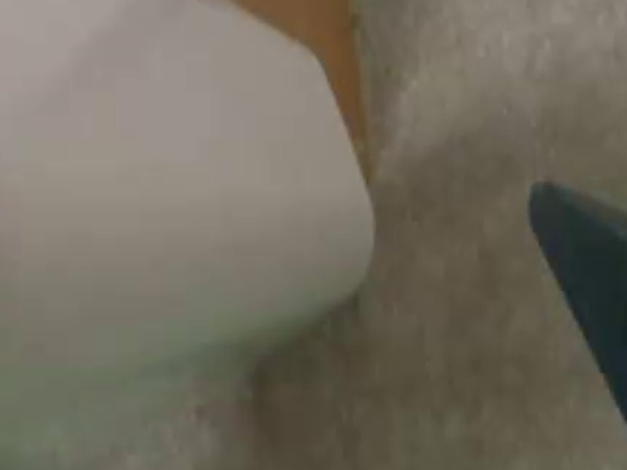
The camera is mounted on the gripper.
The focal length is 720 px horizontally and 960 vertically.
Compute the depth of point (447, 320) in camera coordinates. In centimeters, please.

Approx. 51.2 centimeters.

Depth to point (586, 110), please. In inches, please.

Approx. 20.1 inches.

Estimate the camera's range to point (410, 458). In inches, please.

Approx. 19.4 inches.

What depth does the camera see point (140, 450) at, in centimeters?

Approx. 60.3 centimeters.

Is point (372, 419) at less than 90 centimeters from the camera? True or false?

True.

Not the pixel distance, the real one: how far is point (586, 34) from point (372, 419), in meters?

Approx. 0.249 meters.

